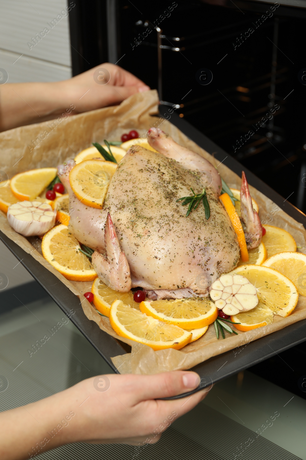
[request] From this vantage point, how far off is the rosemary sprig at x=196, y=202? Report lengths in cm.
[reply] That's 67.3 centimeters.
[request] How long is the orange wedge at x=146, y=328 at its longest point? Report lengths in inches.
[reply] It's about 3.1 inches long.
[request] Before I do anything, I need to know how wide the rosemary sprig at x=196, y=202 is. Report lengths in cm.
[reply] I'd put it at 3.4 centimeters.
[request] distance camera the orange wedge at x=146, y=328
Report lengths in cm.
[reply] That's 60.0 centimeters.
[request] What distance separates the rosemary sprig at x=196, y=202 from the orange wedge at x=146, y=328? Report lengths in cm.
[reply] My estimate is 15.3 centimeters.
